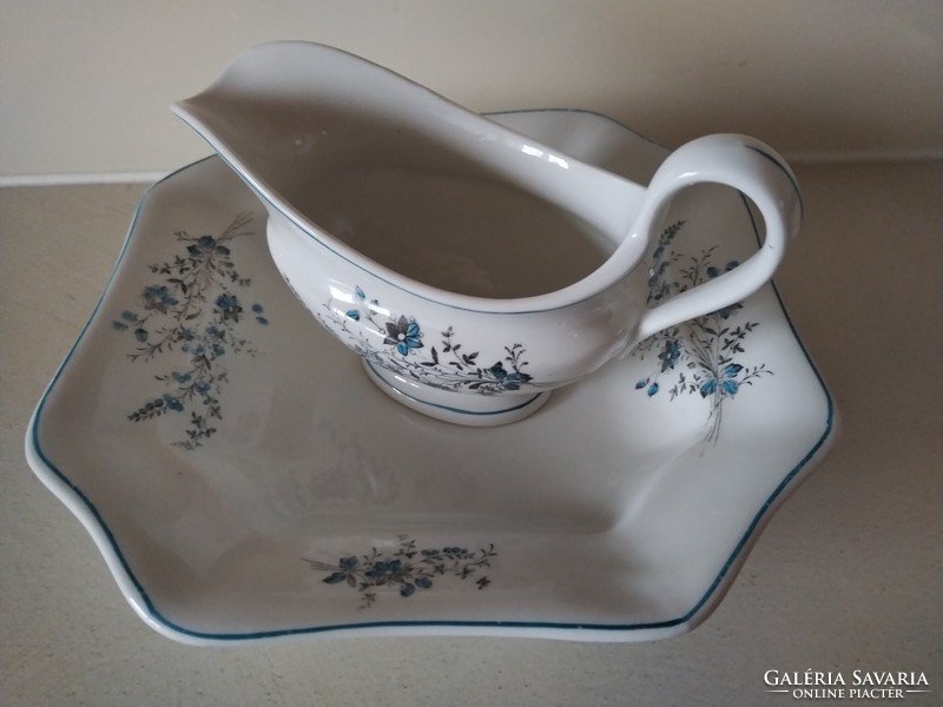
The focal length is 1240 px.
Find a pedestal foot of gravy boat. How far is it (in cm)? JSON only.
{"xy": [455, 401], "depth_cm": 40.6}
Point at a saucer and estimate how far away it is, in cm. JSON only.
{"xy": [397, 488], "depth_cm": 39.0}
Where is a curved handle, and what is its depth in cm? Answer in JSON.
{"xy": [746, 179], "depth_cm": 33.2}
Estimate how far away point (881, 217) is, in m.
0.515
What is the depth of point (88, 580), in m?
0.393
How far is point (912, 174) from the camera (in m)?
0.532
